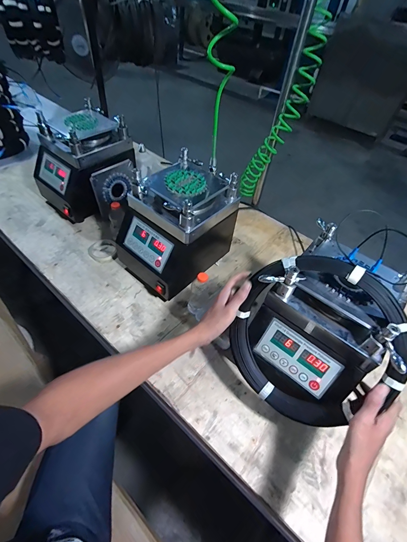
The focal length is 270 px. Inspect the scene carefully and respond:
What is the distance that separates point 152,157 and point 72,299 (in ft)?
1.982

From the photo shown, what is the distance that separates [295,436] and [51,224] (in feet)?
3.199

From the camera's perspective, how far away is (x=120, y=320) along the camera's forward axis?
29.04 inches

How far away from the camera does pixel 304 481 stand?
532 millimetres

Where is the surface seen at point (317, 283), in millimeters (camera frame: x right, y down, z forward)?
(214, 23, 510)

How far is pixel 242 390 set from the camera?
63.9 cm

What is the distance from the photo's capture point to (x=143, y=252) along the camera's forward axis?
73.1cm

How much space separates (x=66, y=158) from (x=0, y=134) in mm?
638

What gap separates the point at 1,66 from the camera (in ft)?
3.913

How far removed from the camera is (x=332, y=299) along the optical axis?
0.495 meters

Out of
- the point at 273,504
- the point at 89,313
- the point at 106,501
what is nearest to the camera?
the point at 273,504

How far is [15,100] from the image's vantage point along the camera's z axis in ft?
4.097

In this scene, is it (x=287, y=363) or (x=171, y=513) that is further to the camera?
(x=171, y=513)

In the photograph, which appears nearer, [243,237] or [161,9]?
[243,237]

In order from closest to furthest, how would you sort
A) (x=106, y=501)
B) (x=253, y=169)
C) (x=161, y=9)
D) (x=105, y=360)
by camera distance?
(x=105, y=360)
(x=106, y=501)
(x=253, y=169)
(x=161, y=9)

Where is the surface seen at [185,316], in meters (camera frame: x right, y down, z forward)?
(-0.051, 0.125, 0.756)

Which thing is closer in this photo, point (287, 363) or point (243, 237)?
point (287, 363)

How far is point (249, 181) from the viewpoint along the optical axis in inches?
41.20

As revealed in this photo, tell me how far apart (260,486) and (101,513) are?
0.322 m

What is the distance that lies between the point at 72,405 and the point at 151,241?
1.417ft

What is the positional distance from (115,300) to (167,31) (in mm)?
1250

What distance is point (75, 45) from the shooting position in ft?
5.585

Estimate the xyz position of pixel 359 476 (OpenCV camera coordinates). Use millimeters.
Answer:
(222, 294, 389)
